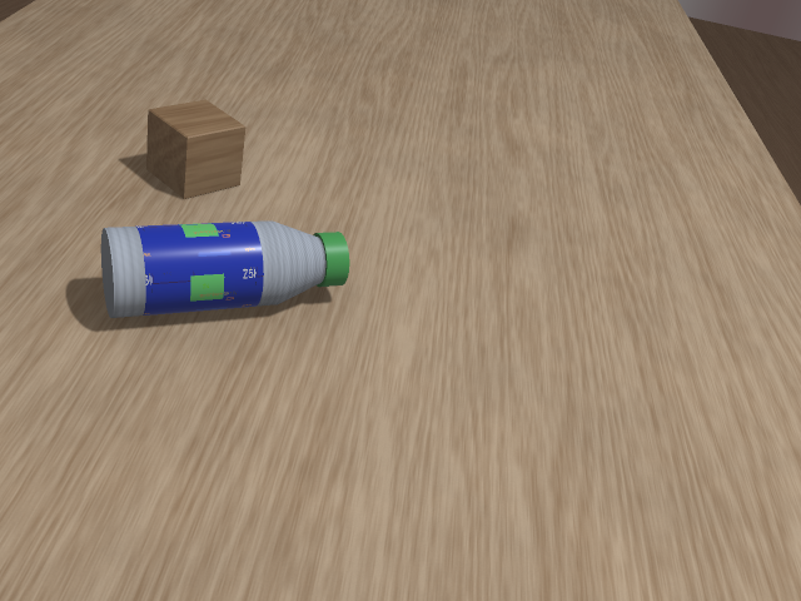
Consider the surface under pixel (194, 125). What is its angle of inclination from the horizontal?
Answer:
0 degrees
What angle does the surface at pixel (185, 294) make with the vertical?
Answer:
2 degrees
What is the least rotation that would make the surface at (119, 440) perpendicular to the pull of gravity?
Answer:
0 degrees
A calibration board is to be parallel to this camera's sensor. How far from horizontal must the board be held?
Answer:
56 degrees
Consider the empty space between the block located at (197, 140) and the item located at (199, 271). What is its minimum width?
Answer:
8.7 centimetres
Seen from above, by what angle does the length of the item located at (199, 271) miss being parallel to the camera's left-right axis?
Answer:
23 degrees
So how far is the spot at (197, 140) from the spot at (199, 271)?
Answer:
13.5 centimetres
